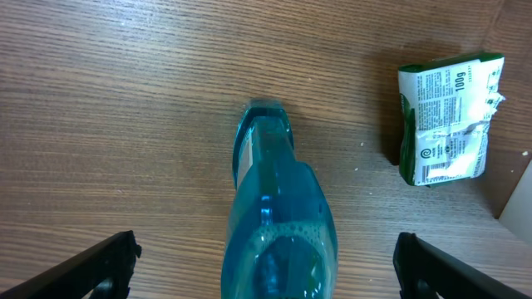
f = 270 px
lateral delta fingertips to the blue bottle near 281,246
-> 5 mm right
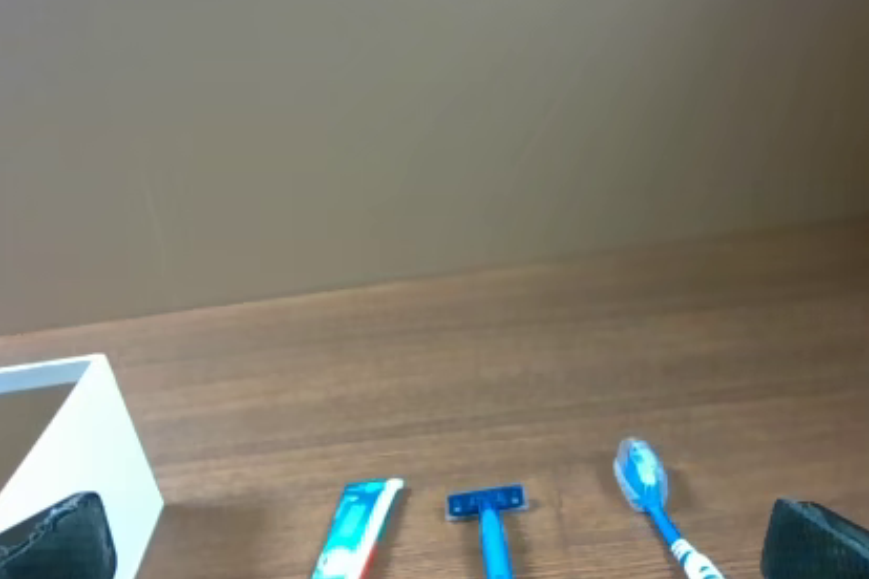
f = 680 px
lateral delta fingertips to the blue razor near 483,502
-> 13 mm right
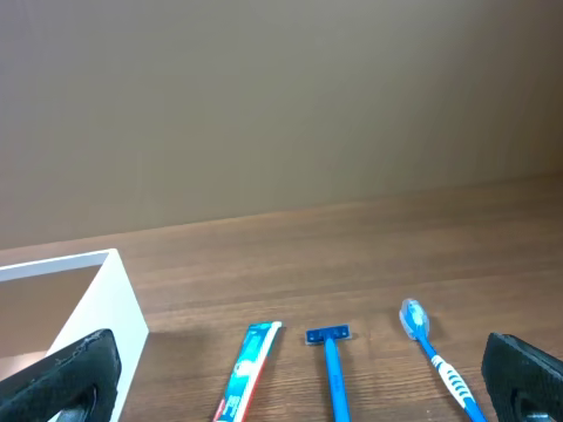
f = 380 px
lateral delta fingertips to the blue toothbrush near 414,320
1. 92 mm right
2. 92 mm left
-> 1
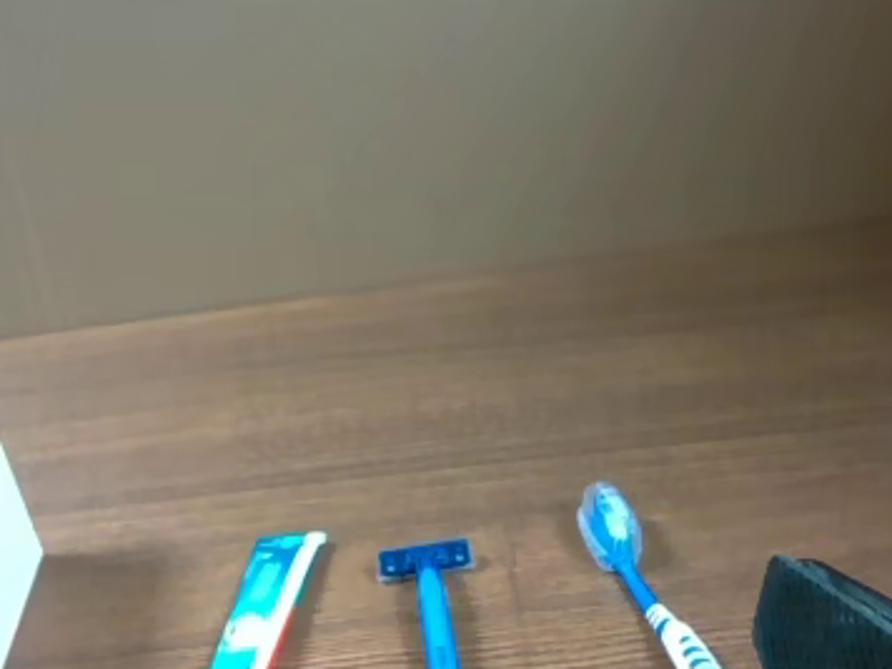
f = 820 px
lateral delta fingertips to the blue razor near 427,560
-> 15 mm right
